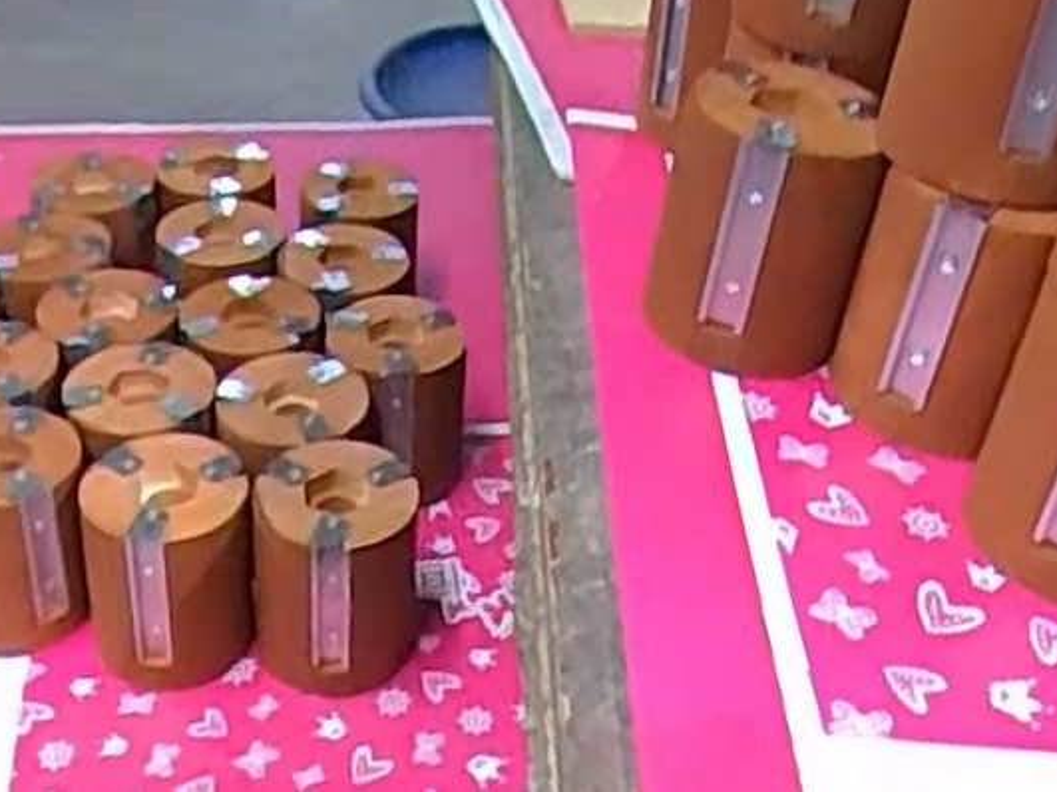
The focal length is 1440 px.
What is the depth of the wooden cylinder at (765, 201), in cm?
57.0
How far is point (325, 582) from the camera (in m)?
0.684
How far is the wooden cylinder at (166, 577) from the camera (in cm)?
72.2
